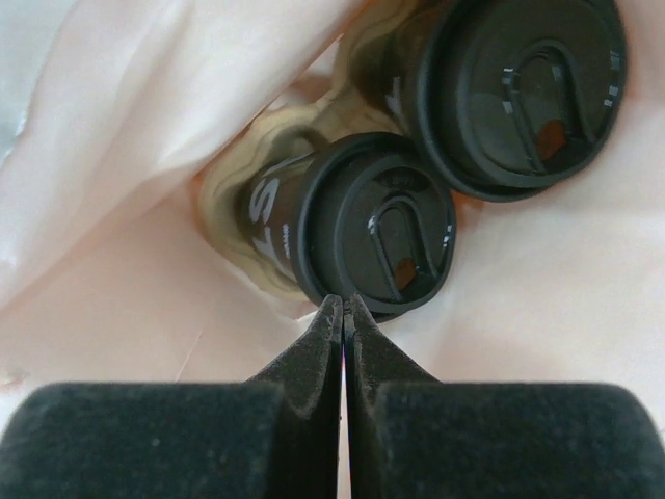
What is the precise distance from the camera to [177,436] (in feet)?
0.10

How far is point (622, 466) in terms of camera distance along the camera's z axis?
1.15 inches

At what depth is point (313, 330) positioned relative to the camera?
110 mm

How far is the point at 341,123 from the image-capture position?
0.996ft

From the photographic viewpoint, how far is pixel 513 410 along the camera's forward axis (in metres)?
0.03

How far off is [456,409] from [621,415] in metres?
0.01

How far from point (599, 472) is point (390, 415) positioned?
0.01 m

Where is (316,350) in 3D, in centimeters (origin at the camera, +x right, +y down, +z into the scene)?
(-0.3, 2.1, 9.5)

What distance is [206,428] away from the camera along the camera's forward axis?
0.105ft

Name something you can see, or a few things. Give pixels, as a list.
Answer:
- lidded black cup (371,225)

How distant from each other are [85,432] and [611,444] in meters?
0.04

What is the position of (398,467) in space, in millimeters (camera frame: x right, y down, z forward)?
(5, 15, 31)

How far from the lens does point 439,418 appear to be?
1.26 inches

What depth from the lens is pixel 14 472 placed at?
0.03m
